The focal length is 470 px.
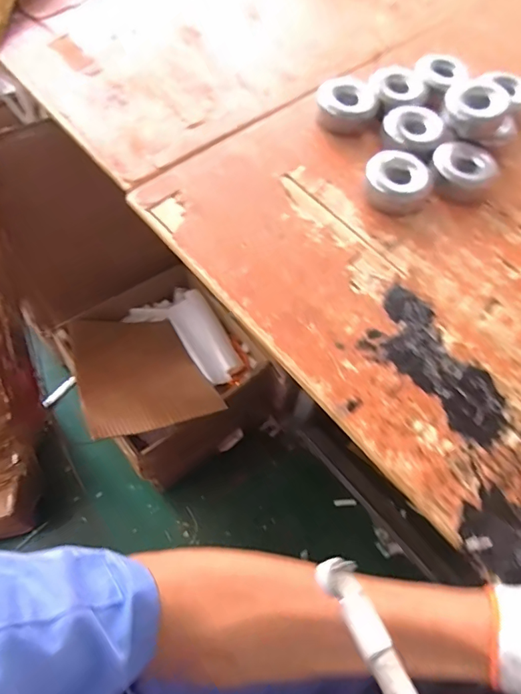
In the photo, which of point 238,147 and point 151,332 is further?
point 151,332

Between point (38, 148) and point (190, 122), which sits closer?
point (190, 122)

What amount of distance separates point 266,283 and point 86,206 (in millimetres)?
499

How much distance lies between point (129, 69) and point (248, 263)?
359 mm

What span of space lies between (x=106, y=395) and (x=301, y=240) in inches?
18.90

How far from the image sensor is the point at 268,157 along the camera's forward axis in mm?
575

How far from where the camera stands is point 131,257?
0.950 meters

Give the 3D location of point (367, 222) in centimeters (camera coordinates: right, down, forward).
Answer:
(12.2, -14.3, 54.0)

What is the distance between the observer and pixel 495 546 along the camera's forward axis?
39.3 cm

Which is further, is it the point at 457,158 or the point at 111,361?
the point at 111,361

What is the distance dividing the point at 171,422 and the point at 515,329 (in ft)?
1.816

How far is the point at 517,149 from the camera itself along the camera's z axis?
597mm

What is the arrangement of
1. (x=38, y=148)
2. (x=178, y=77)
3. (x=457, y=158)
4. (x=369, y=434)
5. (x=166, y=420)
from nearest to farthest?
1. (x=369, y=434)
2. (x=457, y=158)
3. (x=178, y=77)
4. (x=38, y=148)
5. (x=166, y=420)

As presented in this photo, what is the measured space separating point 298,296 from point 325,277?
0.040 m

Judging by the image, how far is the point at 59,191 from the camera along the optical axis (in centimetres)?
78.3

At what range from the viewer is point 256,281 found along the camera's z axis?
1.629 feet

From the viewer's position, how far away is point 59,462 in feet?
3.115

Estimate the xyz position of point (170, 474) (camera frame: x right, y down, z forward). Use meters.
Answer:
(-0.202, 0.288, 1.062)

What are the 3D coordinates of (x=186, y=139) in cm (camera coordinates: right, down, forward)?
(-9.1, -25.6, 58.2)

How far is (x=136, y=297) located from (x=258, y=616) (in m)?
0.808

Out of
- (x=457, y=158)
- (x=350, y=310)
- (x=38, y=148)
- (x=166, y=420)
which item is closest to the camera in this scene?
(x=350, y=310)

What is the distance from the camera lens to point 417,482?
415 millimetres

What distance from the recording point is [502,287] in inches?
20.21
